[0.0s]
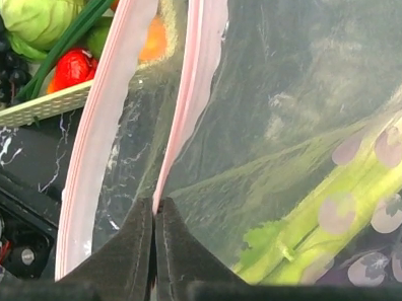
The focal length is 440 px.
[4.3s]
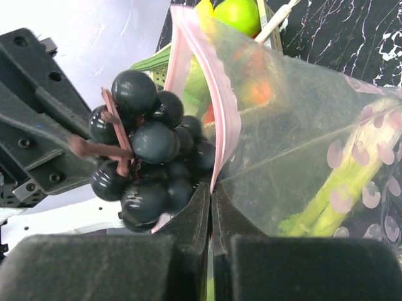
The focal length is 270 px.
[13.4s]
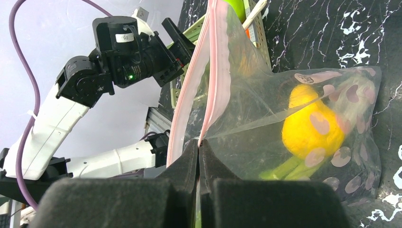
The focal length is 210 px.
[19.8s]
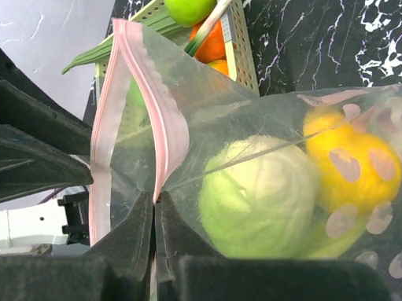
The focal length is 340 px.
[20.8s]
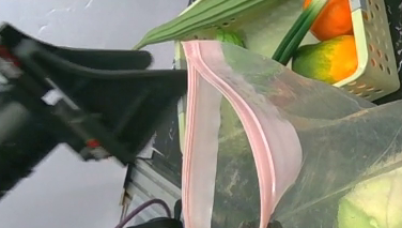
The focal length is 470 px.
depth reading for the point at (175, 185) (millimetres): 783
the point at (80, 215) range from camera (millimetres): 872
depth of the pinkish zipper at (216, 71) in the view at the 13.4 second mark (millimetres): 137
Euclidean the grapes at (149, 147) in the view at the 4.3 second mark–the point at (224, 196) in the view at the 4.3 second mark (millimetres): 41
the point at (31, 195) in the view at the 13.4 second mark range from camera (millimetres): 367
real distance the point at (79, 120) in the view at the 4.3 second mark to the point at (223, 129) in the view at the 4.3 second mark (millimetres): 88
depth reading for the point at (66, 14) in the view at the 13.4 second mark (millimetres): 593
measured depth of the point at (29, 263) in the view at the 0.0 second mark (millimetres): 530
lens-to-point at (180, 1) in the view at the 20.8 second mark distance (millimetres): 864
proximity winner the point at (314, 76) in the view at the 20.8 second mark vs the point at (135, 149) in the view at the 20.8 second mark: point at (135, 149) in the view at the 20.8 second mark
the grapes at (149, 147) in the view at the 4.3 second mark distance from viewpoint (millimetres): 128
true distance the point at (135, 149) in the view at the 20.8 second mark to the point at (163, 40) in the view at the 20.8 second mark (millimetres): 348
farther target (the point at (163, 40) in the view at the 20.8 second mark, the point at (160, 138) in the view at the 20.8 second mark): point at (160, 138) in the view at the 20.8 second mark
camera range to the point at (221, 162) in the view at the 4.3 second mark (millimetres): 129
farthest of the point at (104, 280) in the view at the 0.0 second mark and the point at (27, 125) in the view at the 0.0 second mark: point at (27, 125) in the view at the 0.0 second mark
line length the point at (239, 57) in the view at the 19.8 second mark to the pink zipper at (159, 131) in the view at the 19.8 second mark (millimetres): 353
